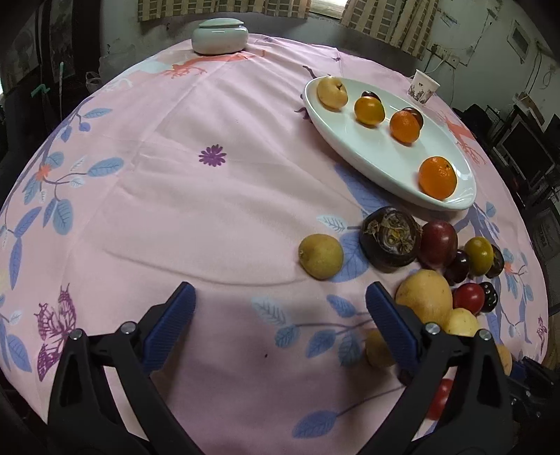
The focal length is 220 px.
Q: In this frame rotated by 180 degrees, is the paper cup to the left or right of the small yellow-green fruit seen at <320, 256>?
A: Left.
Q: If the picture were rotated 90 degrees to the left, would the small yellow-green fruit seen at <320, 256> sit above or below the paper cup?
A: Below.
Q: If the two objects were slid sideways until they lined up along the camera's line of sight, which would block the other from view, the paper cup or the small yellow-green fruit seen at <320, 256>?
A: The small yellow-green fruit.
